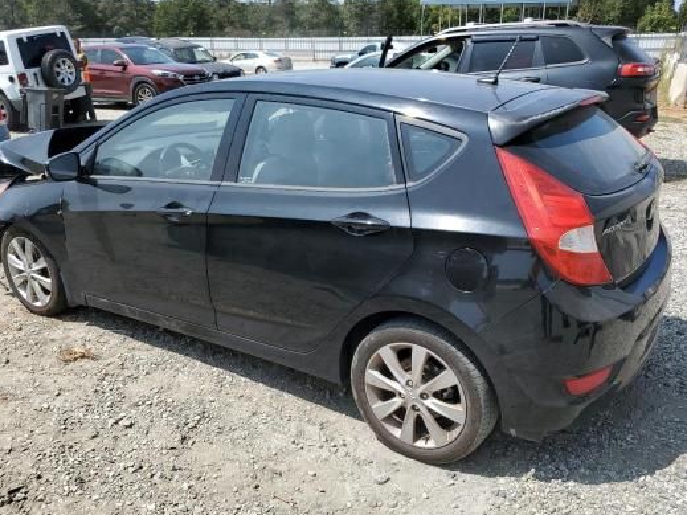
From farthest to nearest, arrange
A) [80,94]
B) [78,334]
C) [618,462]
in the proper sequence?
[80,94], [78,334], [618,462]

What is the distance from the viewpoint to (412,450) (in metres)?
2.86

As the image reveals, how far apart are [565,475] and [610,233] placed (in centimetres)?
107

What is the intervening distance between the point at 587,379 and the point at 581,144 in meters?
1.01

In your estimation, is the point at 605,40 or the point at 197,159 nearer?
the point at 197,159

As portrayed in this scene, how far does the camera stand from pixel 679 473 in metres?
2.78

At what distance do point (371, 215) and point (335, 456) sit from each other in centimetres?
115

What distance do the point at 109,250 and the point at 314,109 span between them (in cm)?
158

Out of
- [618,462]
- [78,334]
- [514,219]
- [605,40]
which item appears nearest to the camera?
[514,219]

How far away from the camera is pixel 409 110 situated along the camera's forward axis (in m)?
2.76

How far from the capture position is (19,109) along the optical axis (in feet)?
39.7

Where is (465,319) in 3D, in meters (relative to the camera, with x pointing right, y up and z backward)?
(0.48, -0.24, -2.51)

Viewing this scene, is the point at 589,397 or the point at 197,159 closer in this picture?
the point at 589,397

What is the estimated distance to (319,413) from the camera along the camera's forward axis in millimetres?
3290

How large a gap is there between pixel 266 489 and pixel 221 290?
3.36 feet

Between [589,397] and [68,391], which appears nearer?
[589,397]

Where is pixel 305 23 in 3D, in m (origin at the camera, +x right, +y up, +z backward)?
(-4.16, 25.37, -68.20)

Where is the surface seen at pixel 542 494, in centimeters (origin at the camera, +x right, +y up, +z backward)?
(83, -99, -269)

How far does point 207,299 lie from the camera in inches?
132

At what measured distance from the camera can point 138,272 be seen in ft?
11.9

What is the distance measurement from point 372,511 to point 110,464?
1237 mm

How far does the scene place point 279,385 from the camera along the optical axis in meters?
3.55

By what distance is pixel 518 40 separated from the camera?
302 inches
